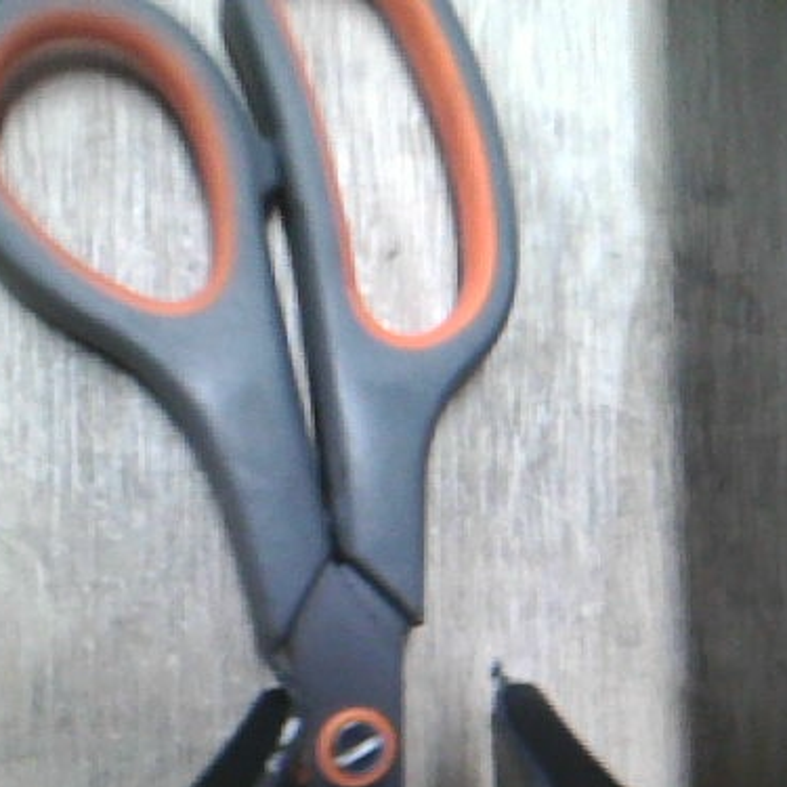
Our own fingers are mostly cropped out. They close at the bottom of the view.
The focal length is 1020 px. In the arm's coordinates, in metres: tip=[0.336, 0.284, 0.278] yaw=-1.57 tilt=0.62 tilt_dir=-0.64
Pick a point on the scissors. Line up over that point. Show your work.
Scissors: at (332, 527)
Spot straight below the gripper: (360, 742)
Gap right in the image ≈ -0.001 m
Gap up in the image ≈ 0.029 m
Image right, in the arm's axes = (cos(yaw), sin(yaw)) = (cos(-1.57), sin(-1.57)) = (0.001, -1.000)
Image up, in the arm's axes = (-sin(yaw), cos(yaw)) = (1.000, 0.001)
Move = gap right × image right + gap up × image up = -0.001 × (0.001, -1.000) + 0.029 × (1.000, 0.001) = (0.029, 0.001) m
Goal = tip + move = (0.336, 0.284) + (0.029, 0.001) = (0.365, 0.285) m
Length of the move = √(0.029² + 0.001²) = 0.029 m
Lined up before the move (within 0.02 m)? 0.029 ≥ 0.02, so no
